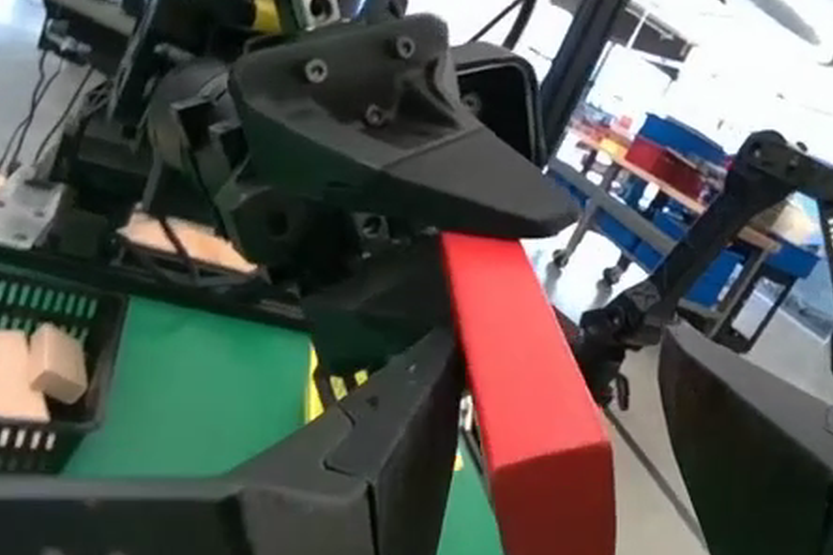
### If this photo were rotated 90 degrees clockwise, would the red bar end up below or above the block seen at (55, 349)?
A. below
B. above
A. below

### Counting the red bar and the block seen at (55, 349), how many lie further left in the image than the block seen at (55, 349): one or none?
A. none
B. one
A. none

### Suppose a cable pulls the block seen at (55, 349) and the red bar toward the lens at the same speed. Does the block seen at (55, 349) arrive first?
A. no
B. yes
A. no

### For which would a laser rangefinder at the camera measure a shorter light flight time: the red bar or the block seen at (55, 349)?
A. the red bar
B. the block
A. the red bar

